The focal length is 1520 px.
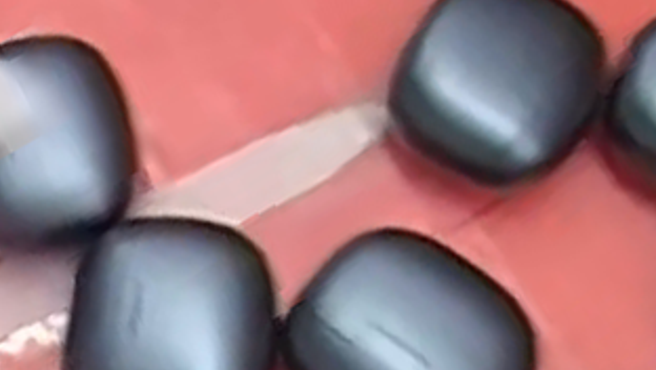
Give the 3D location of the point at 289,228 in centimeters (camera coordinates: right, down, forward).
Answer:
(-1.0, 1.1, 39.9)

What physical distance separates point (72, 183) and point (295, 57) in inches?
3.31

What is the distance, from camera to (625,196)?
1.335 ft

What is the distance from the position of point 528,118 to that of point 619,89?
2.9 cm

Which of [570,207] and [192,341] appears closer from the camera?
[192,341]

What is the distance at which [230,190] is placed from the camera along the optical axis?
40.3 centimetres

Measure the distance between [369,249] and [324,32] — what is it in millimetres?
89

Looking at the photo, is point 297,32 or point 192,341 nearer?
point 192,341

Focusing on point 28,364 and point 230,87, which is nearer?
point 28,364

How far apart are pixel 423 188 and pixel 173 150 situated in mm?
67

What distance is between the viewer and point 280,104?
1.390 feet

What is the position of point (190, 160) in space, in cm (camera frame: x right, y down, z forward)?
(-3.7, -0.7, 40.8)

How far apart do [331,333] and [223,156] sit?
72mm

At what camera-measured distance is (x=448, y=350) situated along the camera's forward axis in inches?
14.19

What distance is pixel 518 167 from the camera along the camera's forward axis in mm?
389

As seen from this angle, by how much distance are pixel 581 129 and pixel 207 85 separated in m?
0.102

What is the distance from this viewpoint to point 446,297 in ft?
1.200

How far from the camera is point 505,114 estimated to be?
387 mm

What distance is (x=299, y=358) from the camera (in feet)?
1.181

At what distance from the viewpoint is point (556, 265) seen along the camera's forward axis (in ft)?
1.316

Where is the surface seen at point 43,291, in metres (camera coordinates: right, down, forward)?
(-0.074, 0.028, 0.390)
